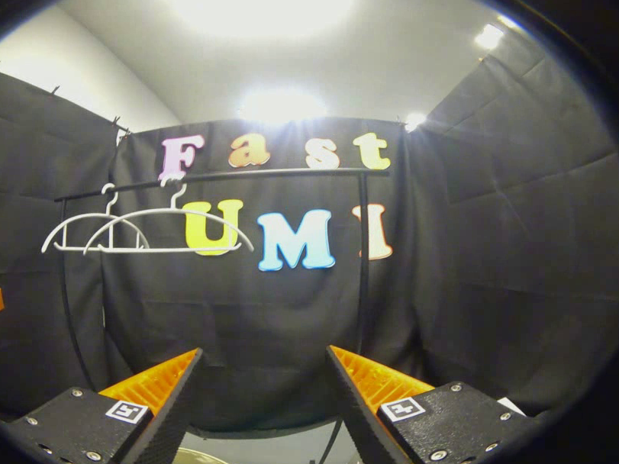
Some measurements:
<question>Between the black rail at pixel (x=226, y=175) and the spot at pixel (x=408, y=223), what's closest to the camera?
a. the black rail at pixel (x=226, y=175)
b. the spot at pixel (x=408, y=223)</question>
<answer>a</answer>
<question>From the camera, how far is the spot at pixel (x=277, y=234)?
a. 0.247 metres
b. 1.107 metres
c. 0.407 metres
d. 0.672 metres</question>
<answer>b</answer>
<question>what depth is the spot at pixel (x=205, y=78) at
a. 2.051 metres
b. 0.467 metres
c. 1.252 metres
d. 0.765 metres</question>
<answer>a</answer>
<question>How far back from the lens is the spot at pixel (x=228, y=135)?
a. 1.997 metres
b. 1.227 metres
c. 3.248 metres
d. 5.285 metres</question>
<answer>b</answer>
<question>Range to the spot at pixel (x=261, y=82)?
a. 1.230 metres
b. 2.279 metres
c. 7.819 metres
d. 4.221 metres</question>
<answer>b</answer>
<question>What is the distance between the camera and the spot at pixel (x=307, y=86)?
a. 8.772 metres
b. 2.406 metres
c. 4.594 metres
d. 1.260 metres</question>
<answer>b</answer>
